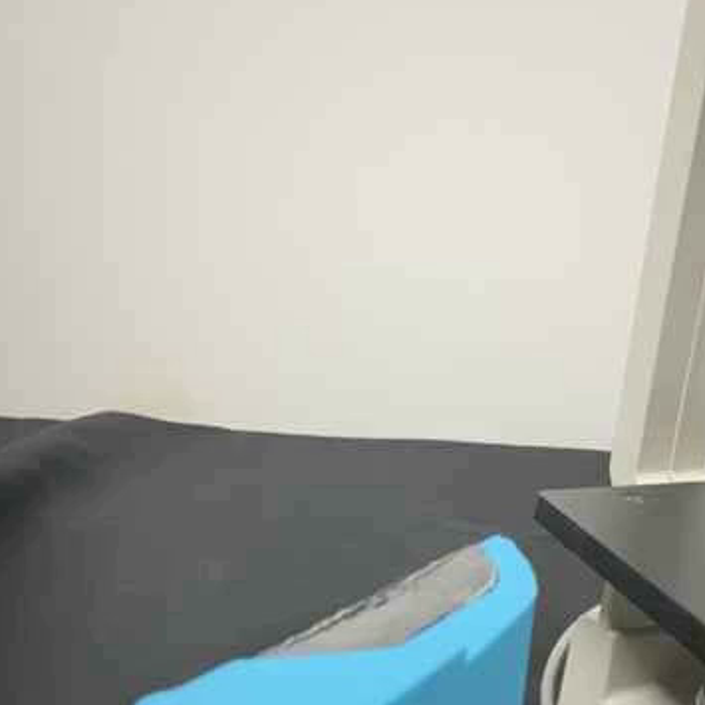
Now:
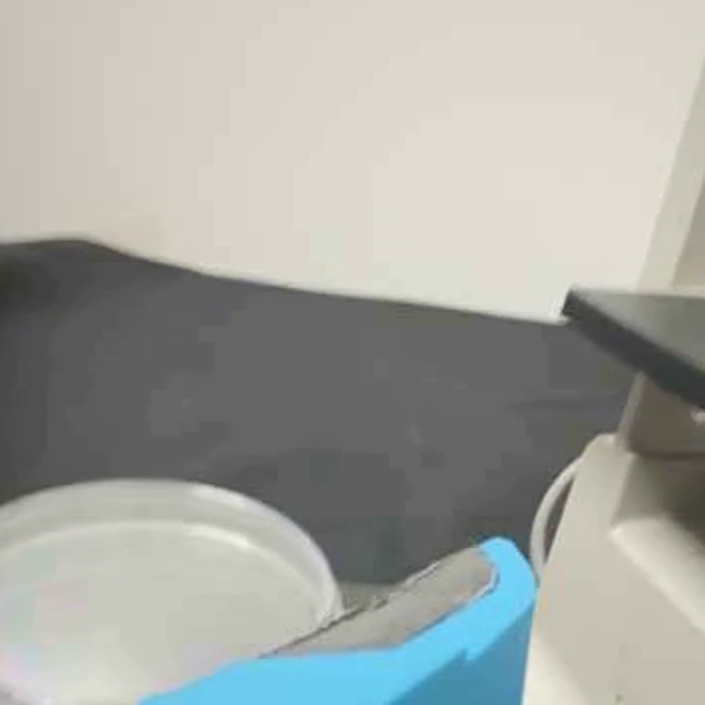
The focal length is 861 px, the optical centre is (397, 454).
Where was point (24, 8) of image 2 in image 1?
[55, 222]
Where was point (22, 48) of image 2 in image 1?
[55, 255]
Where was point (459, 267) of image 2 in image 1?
[465, 407]
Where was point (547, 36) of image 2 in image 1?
[522, 201]
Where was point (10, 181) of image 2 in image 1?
[49, 370]
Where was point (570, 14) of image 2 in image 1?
[542, 181]
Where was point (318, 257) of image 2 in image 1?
[333, 410]
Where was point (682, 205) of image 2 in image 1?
[633, 403]
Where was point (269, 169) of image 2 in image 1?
[281, 337]
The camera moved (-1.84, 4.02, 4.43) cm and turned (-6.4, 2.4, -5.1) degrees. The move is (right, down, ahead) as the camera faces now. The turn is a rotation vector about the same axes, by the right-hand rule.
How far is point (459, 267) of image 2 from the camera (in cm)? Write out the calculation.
In image 1: (465, 407)
Lens distortion: small
Corrected for the turn = (465, 407) rotated by (6.4, -2.4, 5.1) degrees = (438, 315)
Parallax in y = 315 - 267 = 48 px
Pixels from centre = 315 - 454 = -139 px
Depth = (focal length × move down - pixels from centre × move ahead) / parallax = (861 × 4.02 - (-139) × 4.43) / 48 = (3461.22 - (-615.77)) / 48 = 4076.99 / 48 = 84.9 cm
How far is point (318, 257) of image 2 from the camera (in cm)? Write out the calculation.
In image 1: (333, 410)
Lens distortion: small
Corrected for the turn = (333, 410) rotated by (6.4, -2.4, 5.1) degrees = (304, 305)
Parallax in y = 305 - 257 = 48 px
Pixels from centre = 305 - 454 = -149 px
Depth = (focal length × move down - pixels from centre × move ahead) / parallax = (861 × 4.02 - (-149) × 4.43) / 48 = (3461.22 - (-660.07)) / 48 = 4121.29 / 48 = 85.9 cm
